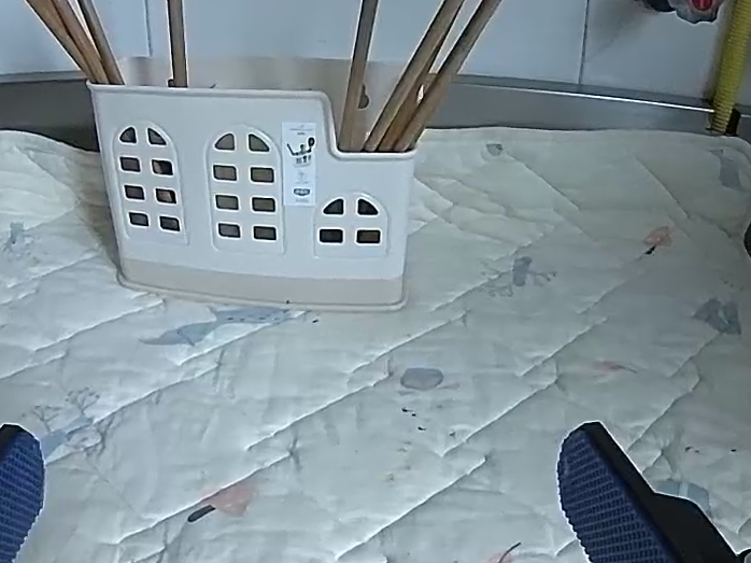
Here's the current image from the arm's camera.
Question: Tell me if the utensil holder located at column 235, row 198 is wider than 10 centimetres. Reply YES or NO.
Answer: YES

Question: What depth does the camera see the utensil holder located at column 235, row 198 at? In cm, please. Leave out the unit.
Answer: 38.6

